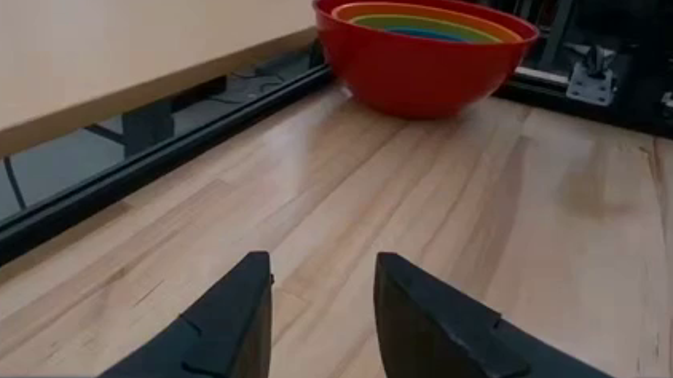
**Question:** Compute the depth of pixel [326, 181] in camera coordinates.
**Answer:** 46.8 centimetres

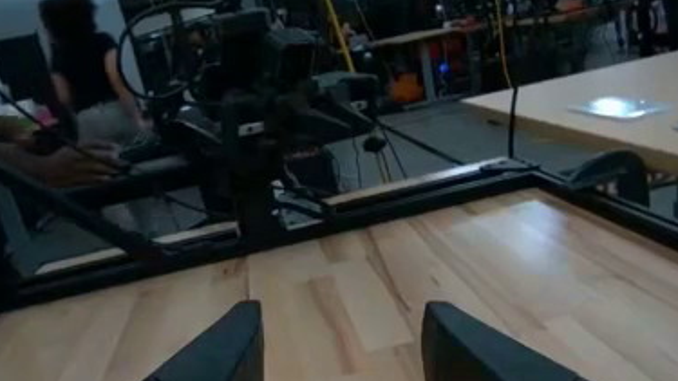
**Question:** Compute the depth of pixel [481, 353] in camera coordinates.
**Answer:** 8.4 centimetres

